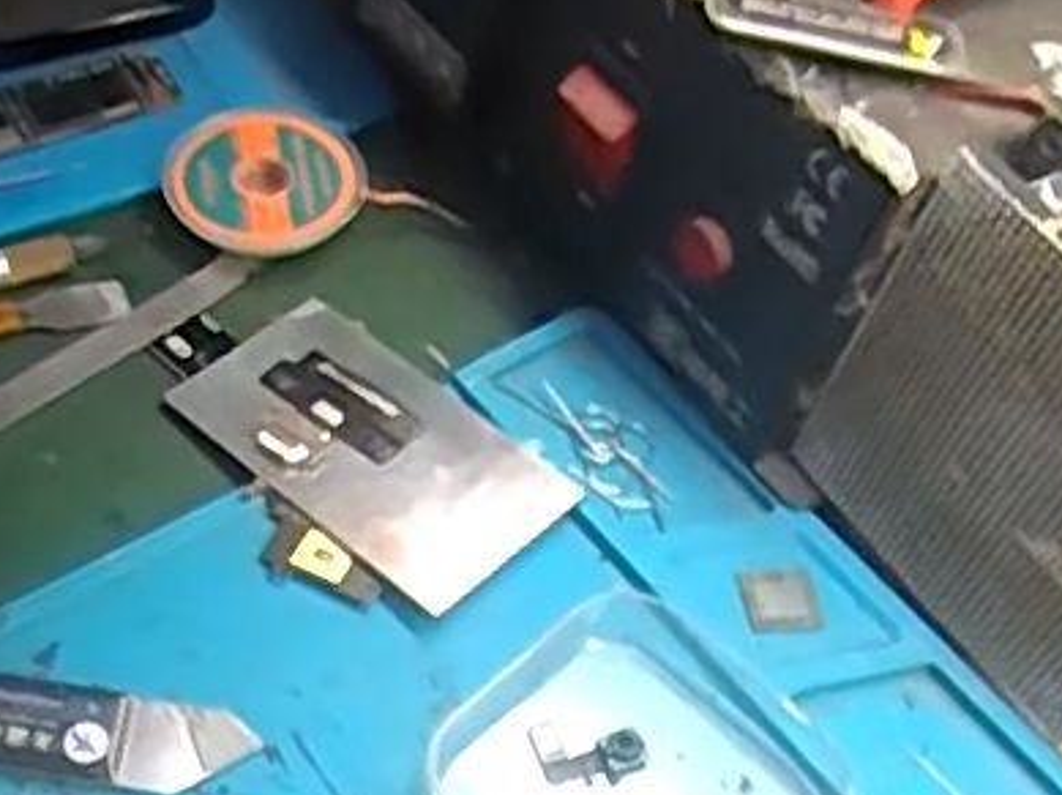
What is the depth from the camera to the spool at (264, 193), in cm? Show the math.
Edge pixels: (160, 184), (368, 184)
True span across the line of sight: about 4.8 cm
Apparent span = 368 - 160 = 208 px
Focal length: about 1520 px
Distance = focal length * true span / apparent span = 1520 * 4.8 / 208 = 35.1 cm
